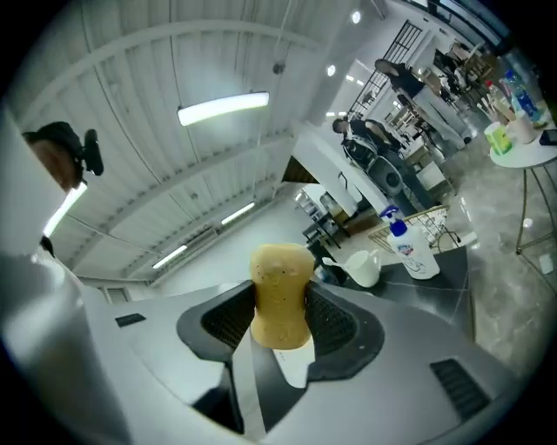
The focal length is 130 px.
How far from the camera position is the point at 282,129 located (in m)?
2.583

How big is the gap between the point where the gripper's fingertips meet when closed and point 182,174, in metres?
2.397

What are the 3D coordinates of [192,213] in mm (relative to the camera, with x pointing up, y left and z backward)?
(124, 2102, -2849)

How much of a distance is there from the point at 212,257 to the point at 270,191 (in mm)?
3068

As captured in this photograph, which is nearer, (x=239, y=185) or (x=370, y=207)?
(x=370, y=207)

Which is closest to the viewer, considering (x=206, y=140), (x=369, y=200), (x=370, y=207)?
(x=206, y=140)

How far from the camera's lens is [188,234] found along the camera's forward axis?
3.026 metres

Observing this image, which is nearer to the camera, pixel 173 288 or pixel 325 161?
pixel 325 161

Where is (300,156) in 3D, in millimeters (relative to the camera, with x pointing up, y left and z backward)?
(1574, -540, -3148)

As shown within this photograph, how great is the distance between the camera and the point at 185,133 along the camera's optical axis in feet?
4.384

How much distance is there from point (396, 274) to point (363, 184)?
227.7cm

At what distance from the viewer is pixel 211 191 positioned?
275.0 cm

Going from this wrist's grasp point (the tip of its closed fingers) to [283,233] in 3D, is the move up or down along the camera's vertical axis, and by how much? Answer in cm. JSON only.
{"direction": "down", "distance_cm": 48.9}

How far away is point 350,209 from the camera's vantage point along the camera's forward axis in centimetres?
289.8

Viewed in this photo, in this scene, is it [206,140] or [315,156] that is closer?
[206,140]

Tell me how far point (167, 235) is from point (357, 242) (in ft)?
14.390

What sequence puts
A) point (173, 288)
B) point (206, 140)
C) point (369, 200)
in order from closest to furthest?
point (206, 140) → point (369, 200) → point (173, 288)

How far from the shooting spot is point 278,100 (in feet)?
6.014

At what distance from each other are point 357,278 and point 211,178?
9.315 ft

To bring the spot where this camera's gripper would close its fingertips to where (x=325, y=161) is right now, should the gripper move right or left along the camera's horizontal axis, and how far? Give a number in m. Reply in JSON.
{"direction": "right", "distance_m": 1.086}

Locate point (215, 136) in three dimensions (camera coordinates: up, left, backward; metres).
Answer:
(1.266, 0.992, -1.725)

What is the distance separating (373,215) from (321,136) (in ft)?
6.037

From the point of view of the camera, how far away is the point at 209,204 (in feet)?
10.139

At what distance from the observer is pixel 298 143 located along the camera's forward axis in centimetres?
297.2

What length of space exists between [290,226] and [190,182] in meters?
3.566

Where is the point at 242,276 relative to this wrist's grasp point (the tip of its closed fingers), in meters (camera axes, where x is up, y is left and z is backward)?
(-1.913, 1.240, -4.005)

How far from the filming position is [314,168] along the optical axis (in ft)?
10.115
